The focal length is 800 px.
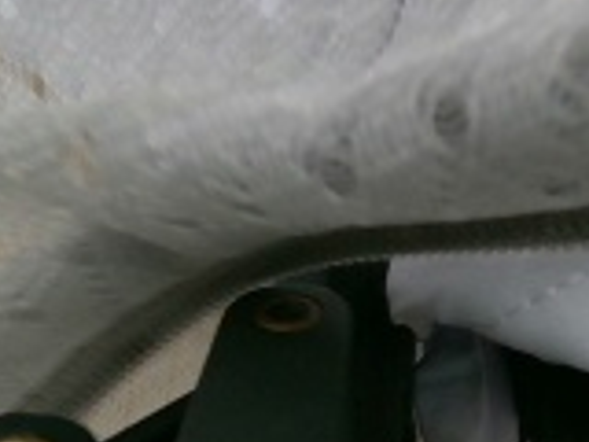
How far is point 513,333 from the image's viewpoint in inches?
2.87

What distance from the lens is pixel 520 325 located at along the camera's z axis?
0.072 meters

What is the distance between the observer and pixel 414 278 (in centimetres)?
7.8

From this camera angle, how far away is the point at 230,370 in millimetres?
68

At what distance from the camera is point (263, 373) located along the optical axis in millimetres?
67
